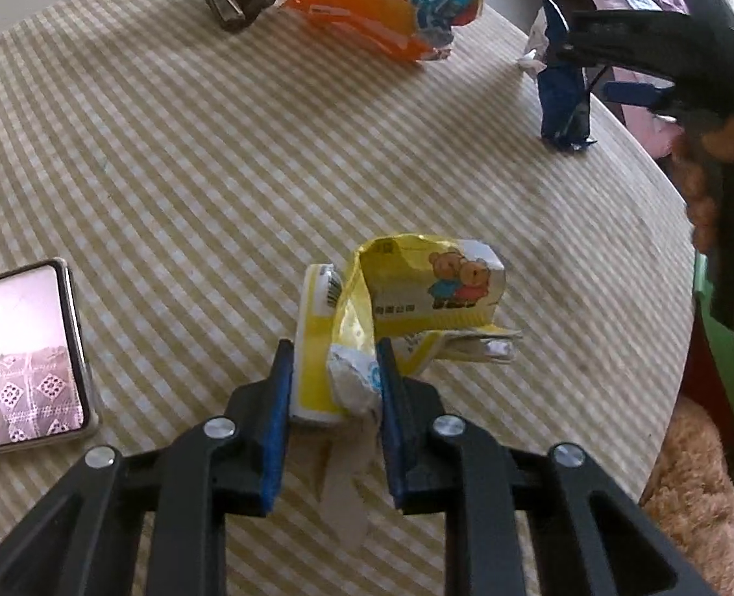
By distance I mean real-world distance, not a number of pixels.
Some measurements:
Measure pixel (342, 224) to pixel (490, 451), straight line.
13.3 cm
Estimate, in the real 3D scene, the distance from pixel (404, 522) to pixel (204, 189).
17.3 cm
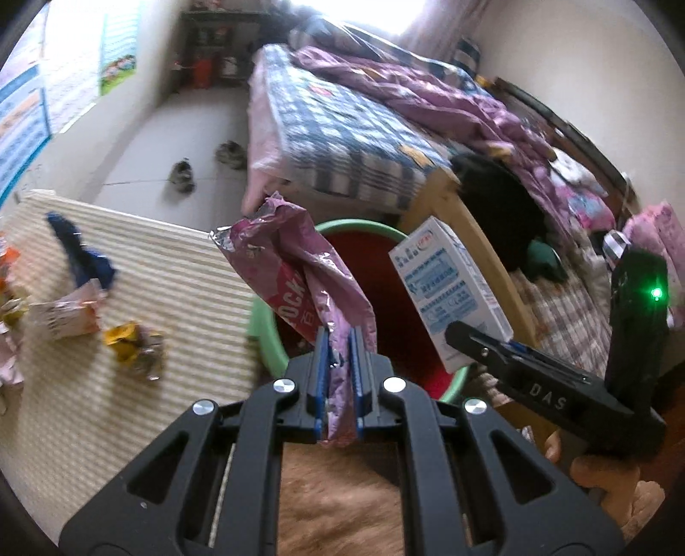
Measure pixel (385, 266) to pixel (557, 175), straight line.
169.8 cm
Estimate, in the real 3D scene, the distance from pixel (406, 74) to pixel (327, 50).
43.5 cm
